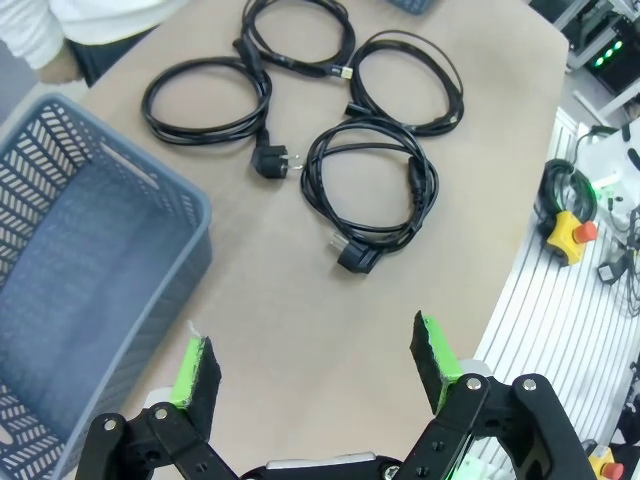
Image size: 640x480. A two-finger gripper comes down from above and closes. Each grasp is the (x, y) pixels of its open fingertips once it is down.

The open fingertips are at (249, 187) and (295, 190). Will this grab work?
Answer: No

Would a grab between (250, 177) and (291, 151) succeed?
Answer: Yes

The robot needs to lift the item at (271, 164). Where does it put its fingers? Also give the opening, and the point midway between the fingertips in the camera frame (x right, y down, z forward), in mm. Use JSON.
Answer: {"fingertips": [[242, 166], [295, 166]], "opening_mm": 59, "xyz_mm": [-58, -88, 395]}

